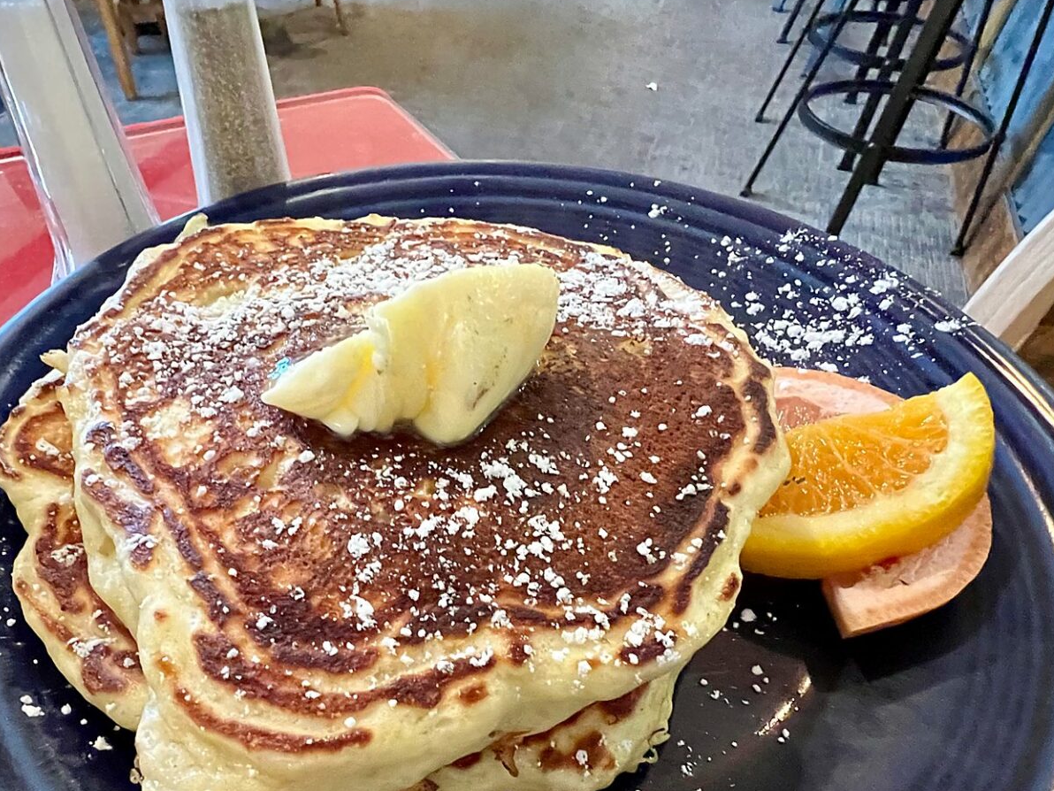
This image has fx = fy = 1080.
The true width of the pancake at pixel (398,530) is 5.4 in.
The width of the pat of butter at pixel (431,357) is 1.2 in.
The pat of butter at pixel (431,357) appears at a camera distance of 8.3 in.
